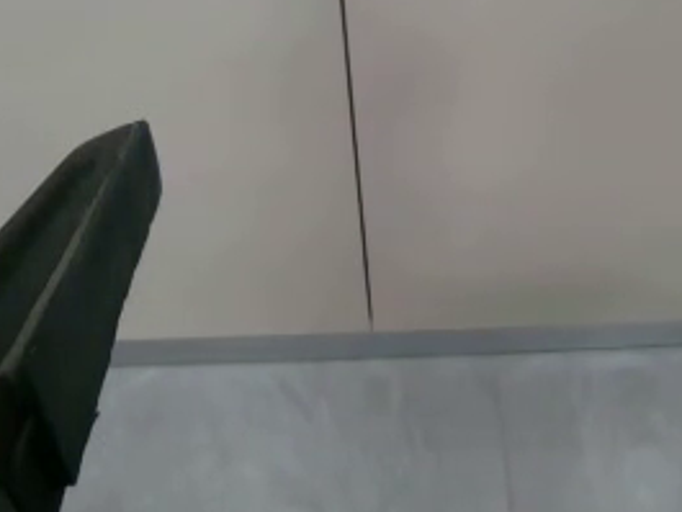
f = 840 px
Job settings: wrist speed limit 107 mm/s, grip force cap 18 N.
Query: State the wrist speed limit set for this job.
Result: 107 mm/s
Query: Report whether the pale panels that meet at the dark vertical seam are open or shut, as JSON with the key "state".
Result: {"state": "shut"}
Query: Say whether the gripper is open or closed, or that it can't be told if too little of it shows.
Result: Can't tell; only part of it shows
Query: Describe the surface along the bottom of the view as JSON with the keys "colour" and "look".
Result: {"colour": "grey", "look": "mottled, with a faint seam"}
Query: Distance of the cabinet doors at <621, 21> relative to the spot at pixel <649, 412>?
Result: around 43.7cm
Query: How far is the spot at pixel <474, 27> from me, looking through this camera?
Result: around 54.9cm
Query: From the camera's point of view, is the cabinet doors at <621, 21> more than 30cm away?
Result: yes
